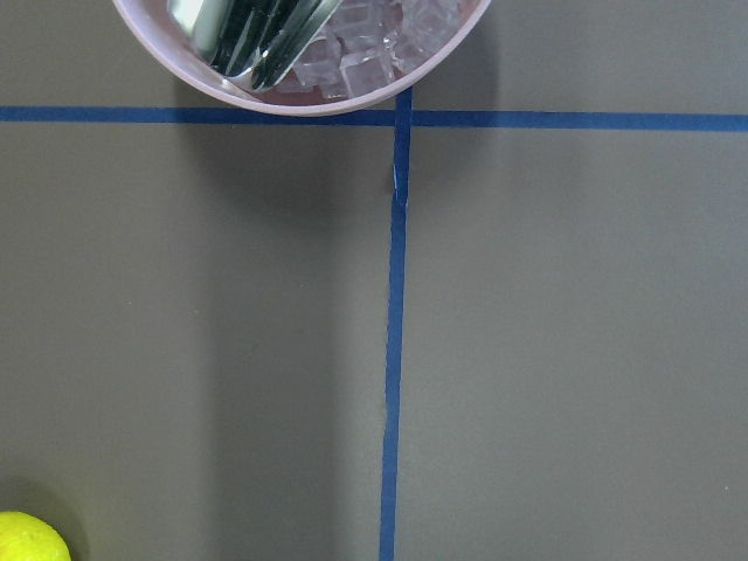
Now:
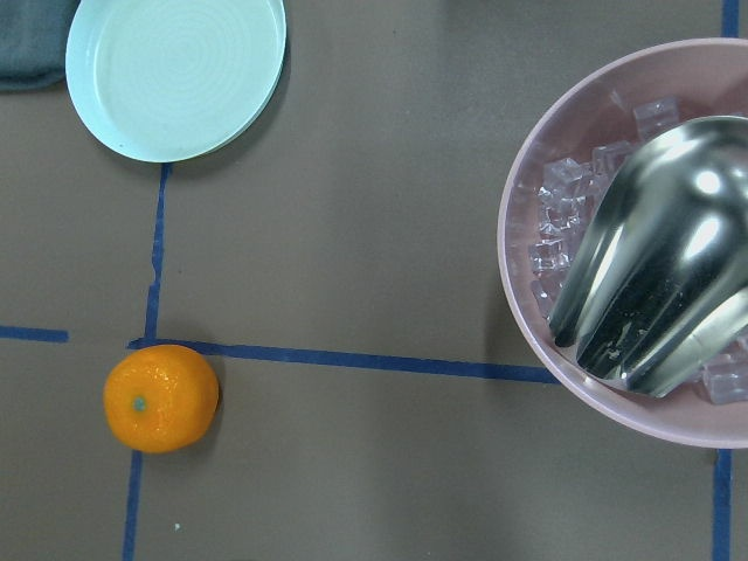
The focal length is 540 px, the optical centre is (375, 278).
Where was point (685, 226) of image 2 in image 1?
out of view
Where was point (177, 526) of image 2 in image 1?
out of view
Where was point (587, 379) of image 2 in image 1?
[223, 81]
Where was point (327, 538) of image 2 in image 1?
[32, 298]
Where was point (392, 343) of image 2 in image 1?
[81, 92]
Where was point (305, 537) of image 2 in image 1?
[11, 299]
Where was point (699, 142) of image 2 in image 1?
out of view
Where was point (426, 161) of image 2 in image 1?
out of view
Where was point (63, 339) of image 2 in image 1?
out of view
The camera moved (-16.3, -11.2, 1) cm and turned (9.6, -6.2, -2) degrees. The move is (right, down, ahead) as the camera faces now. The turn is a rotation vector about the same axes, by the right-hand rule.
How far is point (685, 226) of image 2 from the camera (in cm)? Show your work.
Same point in image 1: out of view, so can't triangulate
Depth ≈ 27.5 cm
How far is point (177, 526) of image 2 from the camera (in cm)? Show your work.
Same point in image 1: out of view, so can't triangulate
Depth ≈ 40.1 cm
